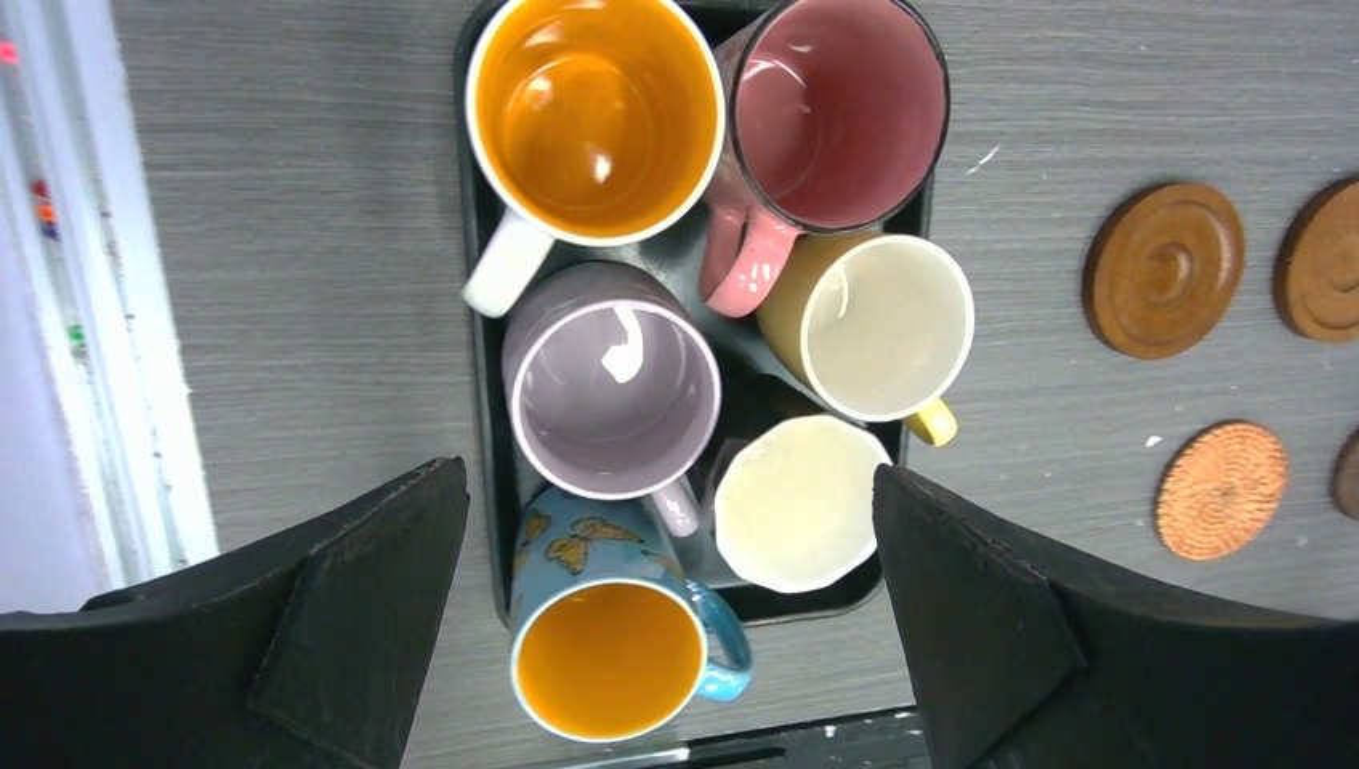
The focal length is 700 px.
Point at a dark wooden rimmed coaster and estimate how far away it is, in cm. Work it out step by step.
Pixel: (1167, 252)
Edge pixels: (1126, 352), (1201, 184)
Size in the image = sqrt((1201 - 1126)**2 + (352 - 184)**2) = 184 px
Physical size ~ 10.8 cm
Distance = focal length * physical size / size in the image = 700 * 10.8 / 184 = 41.1 cm
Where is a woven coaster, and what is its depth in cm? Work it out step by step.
Pixel: (1220, 495)
Edge pixels: (1178, 553), (1262, 427)
Size in the image = sqrt((1262 - 1178)**2 + (553 - 427)**2) = 151 px
Physical size ~ 10.6 cm
Distance = focal length * physical size / size in the image = 700 * 10.6 / 151 = 49.1 cm
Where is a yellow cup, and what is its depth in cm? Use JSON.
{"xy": [866, 313], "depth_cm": 33.5}
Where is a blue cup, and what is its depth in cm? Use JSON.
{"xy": [616, 620], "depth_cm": 34.9}
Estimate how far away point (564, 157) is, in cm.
34.0
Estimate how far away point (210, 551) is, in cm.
37.1
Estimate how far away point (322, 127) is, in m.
0.323
